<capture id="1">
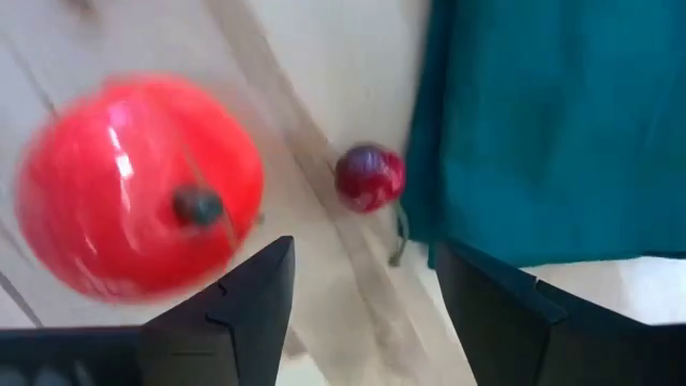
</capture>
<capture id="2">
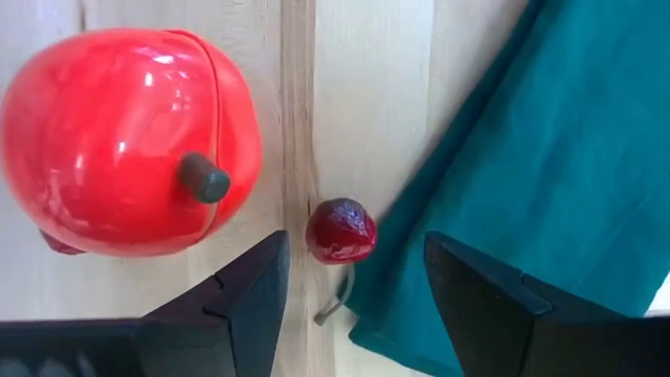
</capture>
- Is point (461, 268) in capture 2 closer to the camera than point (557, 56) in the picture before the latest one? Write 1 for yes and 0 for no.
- 1
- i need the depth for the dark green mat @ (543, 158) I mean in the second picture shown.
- 130 millimetres.
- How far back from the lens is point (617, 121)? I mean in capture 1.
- 121 millimetres.
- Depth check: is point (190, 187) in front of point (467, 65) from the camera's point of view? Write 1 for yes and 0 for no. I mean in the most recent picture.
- 1
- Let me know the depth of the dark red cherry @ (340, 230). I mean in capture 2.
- 112 millimetres.
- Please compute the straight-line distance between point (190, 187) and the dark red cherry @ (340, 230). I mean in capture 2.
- 52 millimetres.
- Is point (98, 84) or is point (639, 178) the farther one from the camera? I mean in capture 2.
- Point (639, 178).
